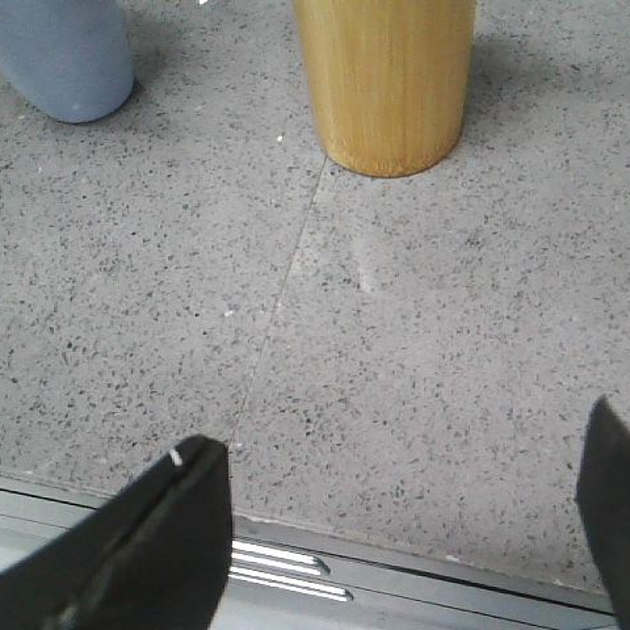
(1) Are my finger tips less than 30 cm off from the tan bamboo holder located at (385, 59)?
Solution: Yes.
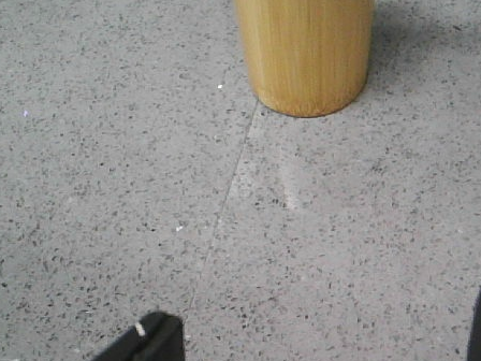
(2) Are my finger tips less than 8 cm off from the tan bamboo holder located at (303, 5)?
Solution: No.
